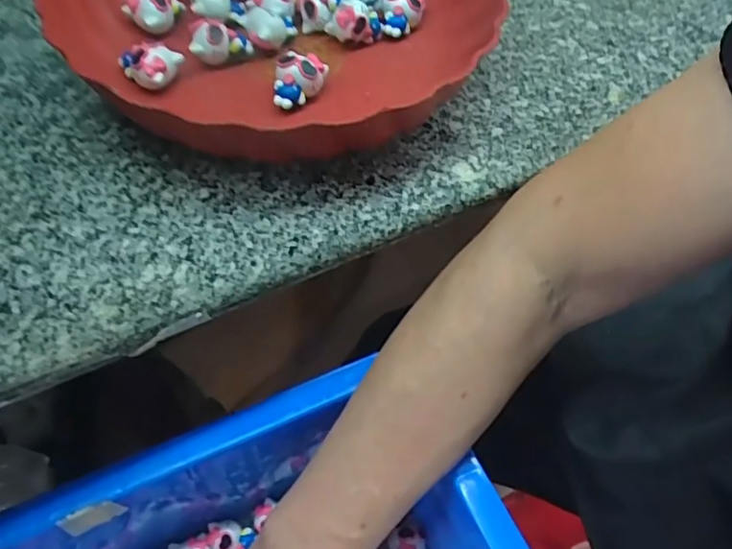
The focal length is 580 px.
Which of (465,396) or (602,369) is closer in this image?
(465,396)

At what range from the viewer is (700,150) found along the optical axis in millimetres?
211

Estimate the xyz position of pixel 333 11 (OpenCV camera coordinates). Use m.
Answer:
(-0.020, -0.159, 0.353)

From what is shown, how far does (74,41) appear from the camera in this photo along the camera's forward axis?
32.2 cm

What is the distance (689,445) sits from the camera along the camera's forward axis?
33.9 cm

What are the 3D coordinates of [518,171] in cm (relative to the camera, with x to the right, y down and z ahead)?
(8.1, -5.5, 31.0)

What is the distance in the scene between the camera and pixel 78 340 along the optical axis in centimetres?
23.8

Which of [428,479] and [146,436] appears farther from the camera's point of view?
[146,436]

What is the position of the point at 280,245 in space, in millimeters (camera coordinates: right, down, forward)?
(-40, -14, 271)

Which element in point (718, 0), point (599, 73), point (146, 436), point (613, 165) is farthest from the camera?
point (146, 436)

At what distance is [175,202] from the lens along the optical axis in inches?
11.17

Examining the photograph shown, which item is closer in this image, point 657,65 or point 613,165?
point 613,165

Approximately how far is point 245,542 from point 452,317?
23.1 cm

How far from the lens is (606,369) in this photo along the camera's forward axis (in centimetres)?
38.6

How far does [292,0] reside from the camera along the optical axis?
365 millimetres

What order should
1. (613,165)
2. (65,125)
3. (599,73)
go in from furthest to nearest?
1. (599,73)
2. (65,125)
3. (613,165)

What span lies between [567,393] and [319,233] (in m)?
0.210

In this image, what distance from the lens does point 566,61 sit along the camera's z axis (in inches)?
14.44

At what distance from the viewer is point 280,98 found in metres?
0.314

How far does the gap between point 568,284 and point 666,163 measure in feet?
0.238

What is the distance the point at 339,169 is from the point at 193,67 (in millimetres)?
110

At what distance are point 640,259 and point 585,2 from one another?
0.256 meters

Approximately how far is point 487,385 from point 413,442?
46 mm
